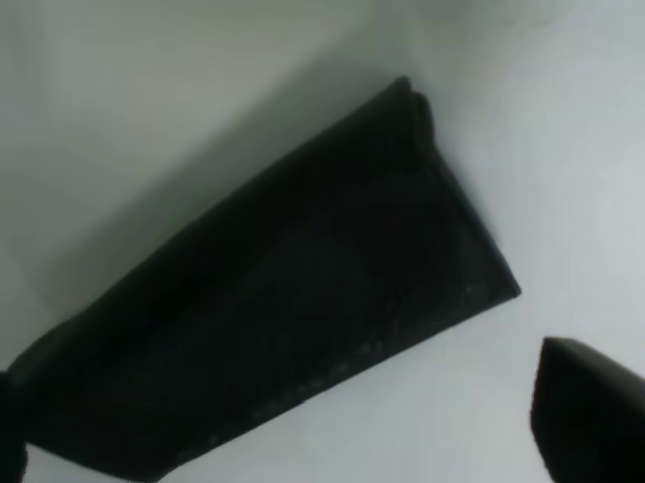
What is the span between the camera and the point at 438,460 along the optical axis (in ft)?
0.805

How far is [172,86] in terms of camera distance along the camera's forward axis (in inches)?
7.71

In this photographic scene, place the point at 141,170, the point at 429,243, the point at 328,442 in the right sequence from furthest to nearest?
the point at 328,442 → the point at 141,170 → the point at 429,243

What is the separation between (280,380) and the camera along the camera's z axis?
210 mm

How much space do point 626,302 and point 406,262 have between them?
0.254 ft

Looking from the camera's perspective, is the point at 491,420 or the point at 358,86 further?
the point at 491,420

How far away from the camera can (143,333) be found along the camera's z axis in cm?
20.3

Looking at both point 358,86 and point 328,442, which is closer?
point 358,86

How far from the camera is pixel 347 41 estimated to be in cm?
18.0

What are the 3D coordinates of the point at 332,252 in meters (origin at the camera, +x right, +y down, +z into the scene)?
(0.001, -0.001, 0.182)

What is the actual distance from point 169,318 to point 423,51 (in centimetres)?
11.3

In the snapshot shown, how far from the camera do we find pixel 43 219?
0.747 feet

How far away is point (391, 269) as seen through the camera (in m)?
0.183

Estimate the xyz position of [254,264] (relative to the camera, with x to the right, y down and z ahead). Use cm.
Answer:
(-2.2, 0.3, 18.7)

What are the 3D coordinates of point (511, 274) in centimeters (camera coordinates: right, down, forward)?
(5.5, 0.6, 18.8)

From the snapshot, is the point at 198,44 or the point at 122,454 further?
the point at 122,454

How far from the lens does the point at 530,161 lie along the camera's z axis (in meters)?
0.187

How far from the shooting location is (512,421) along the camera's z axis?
0.757 ft

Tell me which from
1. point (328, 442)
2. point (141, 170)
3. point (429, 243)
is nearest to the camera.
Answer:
point (429, 243)

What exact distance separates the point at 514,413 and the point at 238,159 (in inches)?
5.33

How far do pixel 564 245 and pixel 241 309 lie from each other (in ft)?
0.342

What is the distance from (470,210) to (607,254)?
0.174 feet

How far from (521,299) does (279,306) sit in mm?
81
